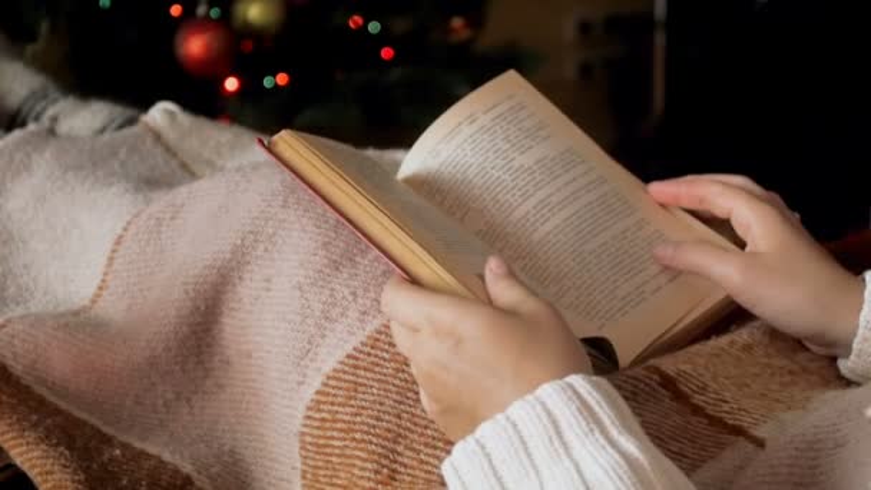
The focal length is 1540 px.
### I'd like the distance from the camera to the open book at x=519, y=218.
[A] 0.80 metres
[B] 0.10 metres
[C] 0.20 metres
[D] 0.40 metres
[A]

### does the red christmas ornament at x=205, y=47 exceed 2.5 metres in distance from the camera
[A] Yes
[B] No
[B]

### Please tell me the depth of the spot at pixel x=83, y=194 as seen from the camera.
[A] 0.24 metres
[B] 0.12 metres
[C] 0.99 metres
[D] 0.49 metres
[C]

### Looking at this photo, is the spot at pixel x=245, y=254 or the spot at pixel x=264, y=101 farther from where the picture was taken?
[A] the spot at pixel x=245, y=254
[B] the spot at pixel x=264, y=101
[B]

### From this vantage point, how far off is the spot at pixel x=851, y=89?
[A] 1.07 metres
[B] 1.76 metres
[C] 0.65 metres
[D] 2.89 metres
[B]

